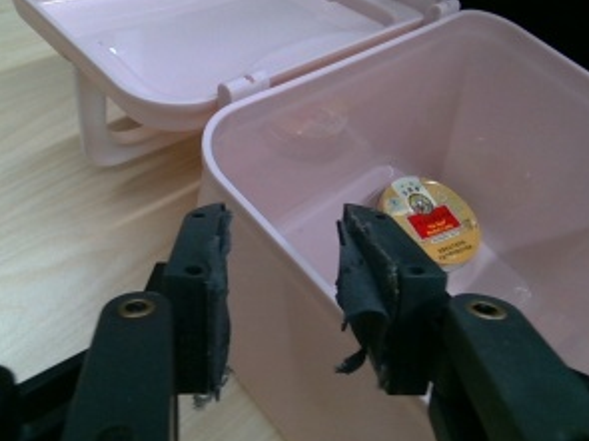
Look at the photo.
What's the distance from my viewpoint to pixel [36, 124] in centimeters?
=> 27.7
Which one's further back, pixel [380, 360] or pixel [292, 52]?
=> pixel [292, 52]
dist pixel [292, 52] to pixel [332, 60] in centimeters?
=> 2.7
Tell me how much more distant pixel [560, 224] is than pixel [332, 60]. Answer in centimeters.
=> 7.9
